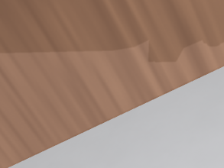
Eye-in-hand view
Please compute the straight-line distance between the point at (32, 57) and the point at (221, 3). In cm, please. Digits only. Answer: 7.8
Distance from camera to the point at (135, 126): does it exceed 30cm? True or false? Answer: true
Please verify whether the lens is less than 9.4cm from the point at (221, 3). True or false? Answer: false
Please compute the straight-line distance between the point at (135, 126) and the point at (121, 100). In cm, please. Digits only. Answer: 53.3
Estimate how far from the lens the point at (32, 57) is. In cm, please. Digits only. Answer: 16.7
So how far away from us is the point at (121, 100) in this picture in cm? Digits only. Answer: 18.0
